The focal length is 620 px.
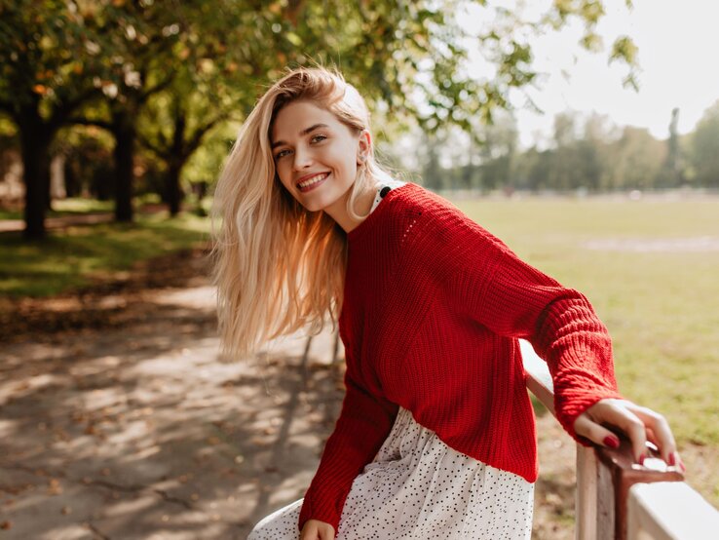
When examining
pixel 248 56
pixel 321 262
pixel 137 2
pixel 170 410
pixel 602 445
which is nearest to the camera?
pixel 602 445

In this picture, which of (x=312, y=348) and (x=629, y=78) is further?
(x=312, y=348)

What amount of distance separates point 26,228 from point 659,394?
15459mm

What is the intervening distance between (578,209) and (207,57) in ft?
139

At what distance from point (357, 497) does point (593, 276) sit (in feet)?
39.7

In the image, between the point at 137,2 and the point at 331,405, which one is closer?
the point at 331,405

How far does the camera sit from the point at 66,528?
3.32 meters

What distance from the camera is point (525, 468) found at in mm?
1726

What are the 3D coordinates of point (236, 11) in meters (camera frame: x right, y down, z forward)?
(-1.16, -2.44, 5.81)

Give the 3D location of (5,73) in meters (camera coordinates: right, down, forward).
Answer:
(-3.87, -2.14, 6.73)

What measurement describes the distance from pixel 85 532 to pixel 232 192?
2.25 metres

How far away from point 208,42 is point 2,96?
5169 mm

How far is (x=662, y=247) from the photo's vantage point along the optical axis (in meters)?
19.0

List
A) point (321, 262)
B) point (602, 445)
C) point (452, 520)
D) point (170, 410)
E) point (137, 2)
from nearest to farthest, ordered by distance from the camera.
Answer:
point (602, 445), point (452, 520), point (321, 262), point (170, 410), point (137, 2)

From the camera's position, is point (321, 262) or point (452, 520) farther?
point (321, 262)

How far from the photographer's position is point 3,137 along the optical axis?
29125mm

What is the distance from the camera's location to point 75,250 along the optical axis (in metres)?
15.2

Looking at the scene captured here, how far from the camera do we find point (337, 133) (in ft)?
6.68

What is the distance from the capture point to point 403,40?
5613 millimetres

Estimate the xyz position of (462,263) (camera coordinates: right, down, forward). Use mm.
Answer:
(263, -16, 1578)

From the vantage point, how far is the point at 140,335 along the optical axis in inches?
303

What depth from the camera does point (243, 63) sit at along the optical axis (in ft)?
20.8

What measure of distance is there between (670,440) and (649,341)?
7337 mm
